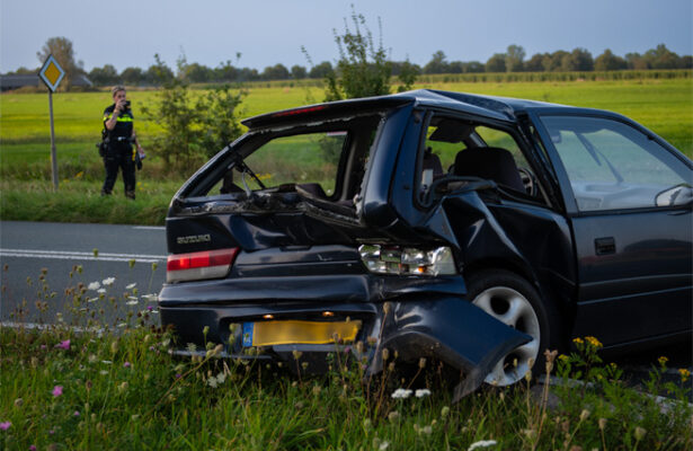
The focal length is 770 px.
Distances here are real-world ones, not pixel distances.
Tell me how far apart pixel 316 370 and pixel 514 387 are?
0.96 meters

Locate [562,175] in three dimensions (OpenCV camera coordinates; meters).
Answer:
(1.19, -0.28, 4.24)

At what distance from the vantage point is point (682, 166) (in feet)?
15.5

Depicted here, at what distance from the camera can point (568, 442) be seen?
8.78 ft

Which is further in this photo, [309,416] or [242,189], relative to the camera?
[242,189]

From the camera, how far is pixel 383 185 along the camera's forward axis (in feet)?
11.2

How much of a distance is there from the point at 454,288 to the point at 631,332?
4.97 ft

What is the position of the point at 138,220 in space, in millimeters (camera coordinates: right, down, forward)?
(-3482, -85, 12852)

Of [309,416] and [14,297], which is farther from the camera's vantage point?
[14,297]

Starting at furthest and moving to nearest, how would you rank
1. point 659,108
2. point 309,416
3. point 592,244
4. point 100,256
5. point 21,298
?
point 659,108 > point 100,256 > point 21,298 > point 592,244 > point 309,416

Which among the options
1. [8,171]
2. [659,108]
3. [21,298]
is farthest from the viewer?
[659,108]

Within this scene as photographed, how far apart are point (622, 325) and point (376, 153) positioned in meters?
1.80

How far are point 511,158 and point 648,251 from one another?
3.07ft

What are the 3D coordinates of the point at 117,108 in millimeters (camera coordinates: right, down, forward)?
(-4225, -2154, 14211)

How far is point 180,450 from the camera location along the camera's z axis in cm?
310

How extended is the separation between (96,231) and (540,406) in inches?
383

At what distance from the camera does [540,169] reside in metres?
4.25

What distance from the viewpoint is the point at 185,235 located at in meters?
3.99

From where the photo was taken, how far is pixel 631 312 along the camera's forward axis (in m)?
4.31

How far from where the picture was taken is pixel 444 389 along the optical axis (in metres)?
3.44

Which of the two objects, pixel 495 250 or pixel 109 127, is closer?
pixel 495 250

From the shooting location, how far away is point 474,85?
144ft

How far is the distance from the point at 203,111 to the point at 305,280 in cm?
1619
